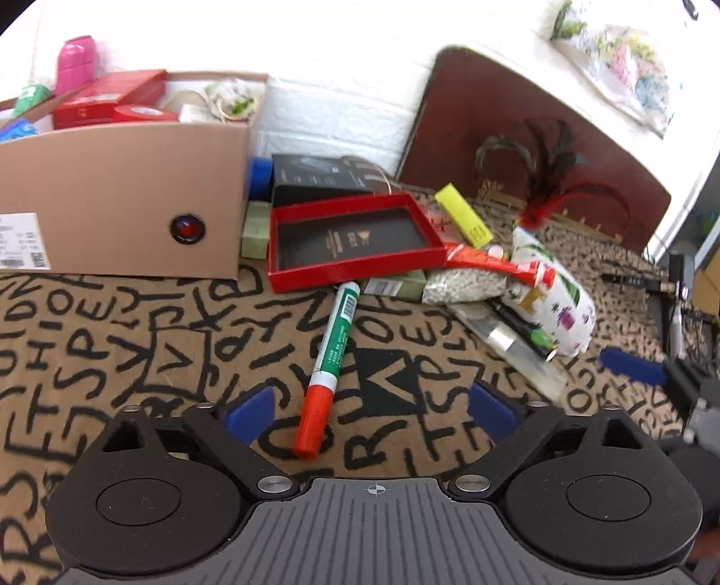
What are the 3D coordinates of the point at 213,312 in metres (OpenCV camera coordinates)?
(-0.112, 0.004, 0.216)

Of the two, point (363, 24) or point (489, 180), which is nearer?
point (363, 24)

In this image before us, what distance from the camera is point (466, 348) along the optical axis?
27.1cm

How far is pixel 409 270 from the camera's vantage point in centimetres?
26.0

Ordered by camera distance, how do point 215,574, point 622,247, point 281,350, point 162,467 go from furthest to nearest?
point 622,247 → point 281,350 → point 162,467 → point 215,574

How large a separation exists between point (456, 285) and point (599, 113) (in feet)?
1.958

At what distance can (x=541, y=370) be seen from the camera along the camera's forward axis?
26.2 cm

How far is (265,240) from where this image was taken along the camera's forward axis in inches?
10.29

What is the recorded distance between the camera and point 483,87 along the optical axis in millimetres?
429

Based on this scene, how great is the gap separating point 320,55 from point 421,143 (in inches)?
8.29

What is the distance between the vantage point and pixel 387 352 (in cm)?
24.0

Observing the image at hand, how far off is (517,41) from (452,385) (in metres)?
0.546

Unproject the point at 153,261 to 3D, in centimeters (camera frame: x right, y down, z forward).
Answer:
(-16.2, -3.3, 20.7)

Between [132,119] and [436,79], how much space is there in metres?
0.410

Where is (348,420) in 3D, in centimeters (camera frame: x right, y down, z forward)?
(-1.5, 6.8, 19.1)

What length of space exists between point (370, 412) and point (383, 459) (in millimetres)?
32

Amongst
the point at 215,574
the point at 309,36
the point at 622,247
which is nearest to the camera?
the point at 215,574

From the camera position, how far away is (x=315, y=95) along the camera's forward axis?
0.409 metres

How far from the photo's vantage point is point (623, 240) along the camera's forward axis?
754 mm

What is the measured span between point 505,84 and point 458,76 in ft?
0.282

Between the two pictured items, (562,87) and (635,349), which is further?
(562,87)

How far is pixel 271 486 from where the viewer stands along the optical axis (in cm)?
5.8

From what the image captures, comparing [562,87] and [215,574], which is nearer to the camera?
[215,574]
